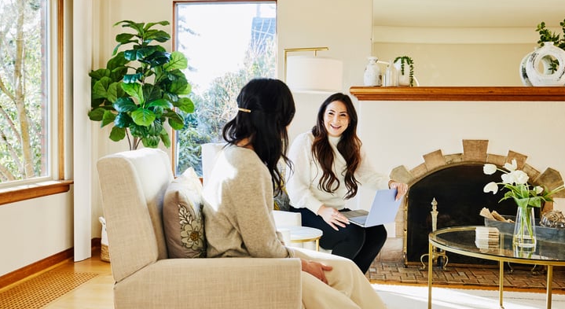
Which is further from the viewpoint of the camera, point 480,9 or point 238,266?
point 480,9

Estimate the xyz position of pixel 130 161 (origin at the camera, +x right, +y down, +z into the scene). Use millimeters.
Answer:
(-505, 23, 1732)

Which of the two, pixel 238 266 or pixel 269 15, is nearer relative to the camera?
pixel 238 266

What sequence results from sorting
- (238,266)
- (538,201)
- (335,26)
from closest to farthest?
(238,266), (538,201), (335,26)

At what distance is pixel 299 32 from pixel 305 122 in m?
0.76

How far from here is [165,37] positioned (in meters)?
4.22

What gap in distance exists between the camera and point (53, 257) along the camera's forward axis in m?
3.92

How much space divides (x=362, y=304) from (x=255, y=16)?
124 inches

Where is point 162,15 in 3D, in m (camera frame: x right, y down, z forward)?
(-1.04, -1.20, 4.54)

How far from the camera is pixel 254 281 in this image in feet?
5.47

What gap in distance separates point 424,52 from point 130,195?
10.2 feet

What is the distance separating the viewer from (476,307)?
3.13m

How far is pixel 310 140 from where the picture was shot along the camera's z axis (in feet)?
10.2

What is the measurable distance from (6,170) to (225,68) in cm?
193

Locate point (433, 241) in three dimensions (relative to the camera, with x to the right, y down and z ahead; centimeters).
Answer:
(77, 44, 266)

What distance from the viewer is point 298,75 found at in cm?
381

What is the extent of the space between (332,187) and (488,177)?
1.71 meters

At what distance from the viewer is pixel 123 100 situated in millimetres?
4008

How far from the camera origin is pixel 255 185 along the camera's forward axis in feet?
5.65

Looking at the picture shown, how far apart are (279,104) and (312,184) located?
126 cm

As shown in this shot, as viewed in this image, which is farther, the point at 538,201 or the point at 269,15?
the point at 269,15

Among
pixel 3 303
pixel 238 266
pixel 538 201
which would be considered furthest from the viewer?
pixel 3 303

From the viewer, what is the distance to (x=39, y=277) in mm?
3630
